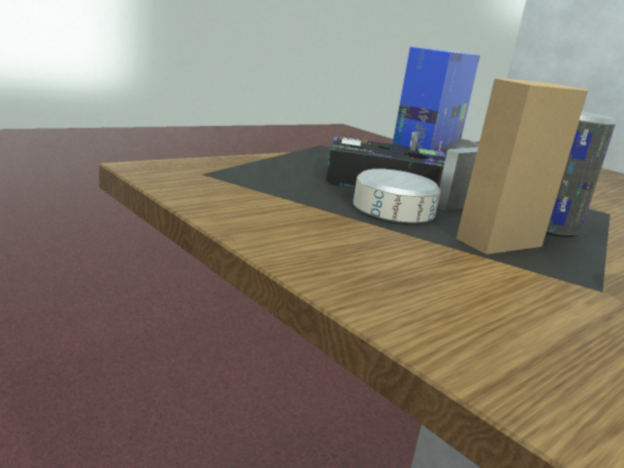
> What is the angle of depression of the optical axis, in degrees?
20°.
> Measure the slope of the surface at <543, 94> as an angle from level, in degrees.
90°.
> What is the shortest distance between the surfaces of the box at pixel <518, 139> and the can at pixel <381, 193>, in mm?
38 mm.
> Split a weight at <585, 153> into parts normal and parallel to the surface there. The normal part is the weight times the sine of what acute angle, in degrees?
0°.
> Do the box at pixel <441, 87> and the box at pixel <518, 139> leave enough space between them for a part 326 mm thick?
No.
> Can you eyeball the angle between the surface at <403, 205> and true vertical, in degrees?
0°.
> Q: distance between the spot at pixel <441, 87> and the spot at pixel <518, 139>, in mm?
258 mm.
